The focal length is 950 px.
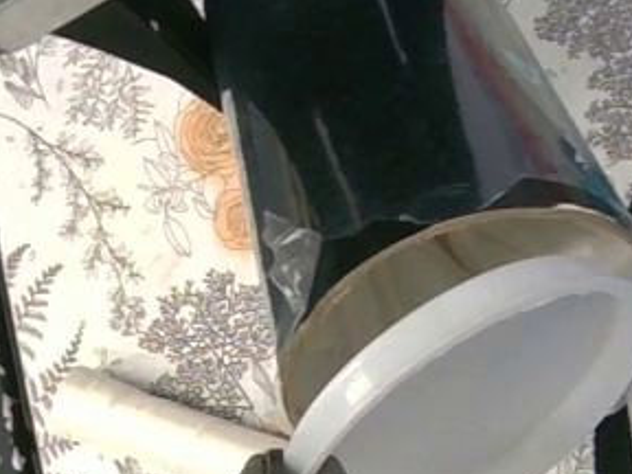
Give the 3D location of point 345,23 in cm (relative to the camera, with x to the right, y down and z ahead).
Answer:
(0.5, -3.9, 18.3)

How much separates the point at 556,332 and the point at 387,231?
0.106ft

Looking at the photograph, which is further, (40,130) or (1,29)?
(40,130)

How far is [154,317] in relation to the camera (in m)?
0.404

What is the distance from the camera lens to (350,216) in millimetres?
151

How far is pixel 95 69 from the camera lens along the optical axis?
442mm

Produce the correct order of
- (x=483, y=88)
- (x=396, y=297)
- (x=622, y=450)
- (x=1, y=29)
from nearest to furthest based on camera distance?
(x=1, y=29) < (x=396, y=297) < (x=483, y=88) < (x=622, y=450)

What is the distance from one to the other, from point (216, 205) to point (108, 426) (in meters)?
0.104

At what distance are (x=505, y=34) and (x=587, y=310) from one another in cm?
5.8

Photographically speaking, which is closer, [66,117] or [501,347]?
[501,347]

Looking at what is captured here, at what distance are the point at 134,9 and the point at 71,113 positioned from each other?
0.248m

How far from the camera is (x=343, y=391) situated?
0.424 ft

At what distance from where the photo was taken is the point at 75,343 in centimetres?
41.1

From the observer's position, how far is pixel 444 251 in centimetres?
13.8

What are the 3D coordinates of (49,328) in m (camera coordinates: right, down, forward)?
(-0.118, 0.041, 0.416)

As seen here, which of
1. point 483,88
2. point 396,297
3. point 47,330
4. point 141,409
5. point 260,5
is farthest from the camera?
point 47,330

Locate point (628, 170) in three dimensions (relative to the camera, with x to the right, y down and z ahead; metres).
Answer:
(0.119, -0.025, 0.369)

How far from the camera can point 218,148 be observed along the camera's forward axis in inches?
16.37

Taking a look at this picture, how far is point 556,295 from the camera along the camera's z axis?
0.135 meters

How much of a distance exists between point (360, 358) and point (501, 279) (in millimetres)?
22

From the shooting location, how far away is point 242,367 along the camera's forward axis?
38.9 centimetres

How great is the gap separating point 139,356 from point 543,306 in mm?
290
